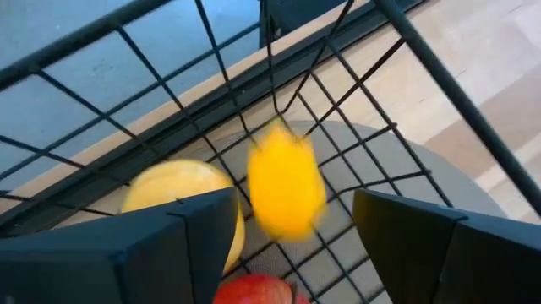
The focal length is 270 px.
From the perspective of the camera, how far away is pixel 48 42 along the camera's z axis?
103.0 centimetres

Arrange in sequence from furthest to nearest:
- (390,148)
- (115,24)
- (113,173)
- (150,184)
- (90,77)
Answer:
(90,77) > (390,148) > (113,173) > (150,184) > (115,24)

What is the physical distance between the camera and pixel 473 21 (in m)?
0.244

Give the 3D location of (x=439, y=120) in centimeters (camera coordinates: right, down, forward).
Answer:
(14.0, -2.8, 22.9)

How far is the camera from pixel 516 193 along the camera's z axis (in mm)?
224

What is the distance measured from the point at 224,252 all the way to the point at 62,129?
114.5 cm

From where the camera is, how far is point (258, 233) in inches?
8.07

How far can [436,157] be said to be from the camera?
0.224 meters

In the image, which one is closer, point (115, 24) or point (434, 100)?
point (115, 24)

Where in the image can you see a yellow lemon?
[286,187]

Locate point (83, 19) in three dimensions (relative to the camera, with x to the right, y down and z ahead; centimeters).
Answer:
(-74.1, -52.9, 105.9)

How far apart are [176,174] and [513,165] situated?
150 millimetres

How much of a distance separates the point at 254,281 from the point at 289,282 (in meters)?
0.055

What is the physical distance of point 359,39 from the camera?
0.232 metres

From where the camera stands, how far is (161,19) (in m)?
1.063

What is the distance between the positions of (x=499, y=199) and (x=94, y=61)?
123.2 cm

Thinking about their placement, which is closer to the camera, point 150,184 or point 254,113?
point 150,184

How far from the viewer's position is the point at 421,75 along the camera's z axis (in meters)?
0.234
